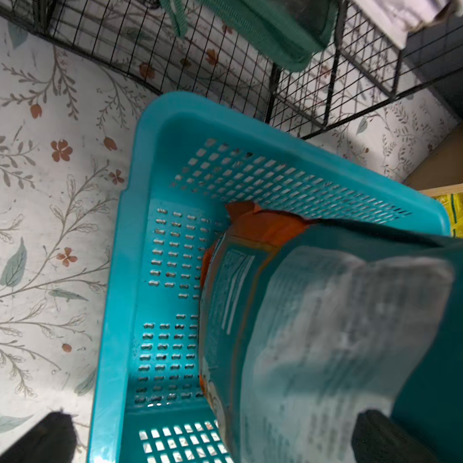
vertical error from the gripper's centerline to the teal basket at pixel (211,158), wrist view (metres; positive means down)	-0.049
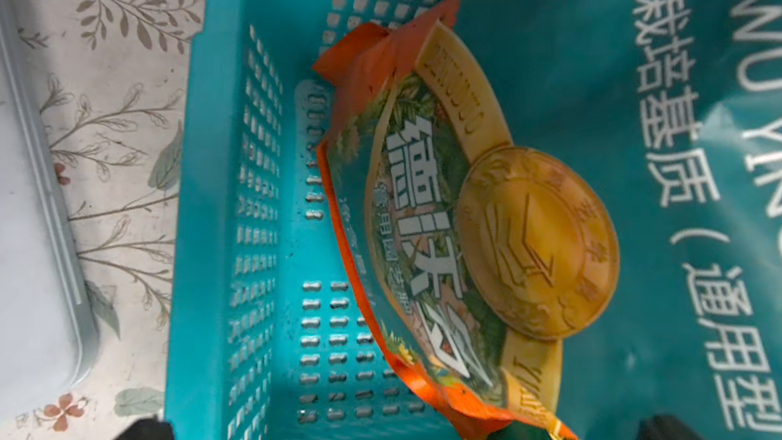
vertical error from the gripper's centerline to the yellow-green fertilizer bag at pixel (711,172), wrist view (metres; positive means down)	-0.039
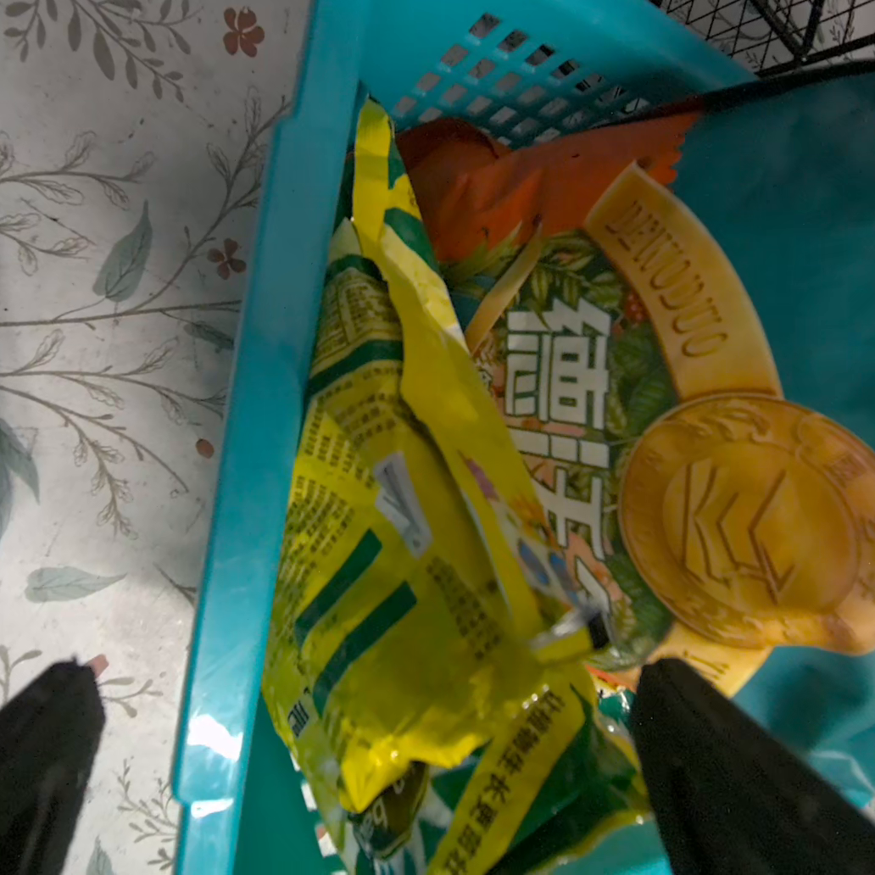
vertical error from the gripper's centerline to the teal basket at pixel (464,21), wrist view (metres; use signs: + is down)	-0.096
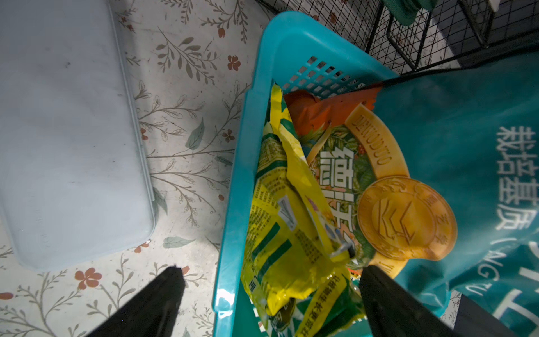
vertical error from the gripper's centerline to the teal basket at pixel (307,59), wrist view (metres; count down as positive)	-0.092
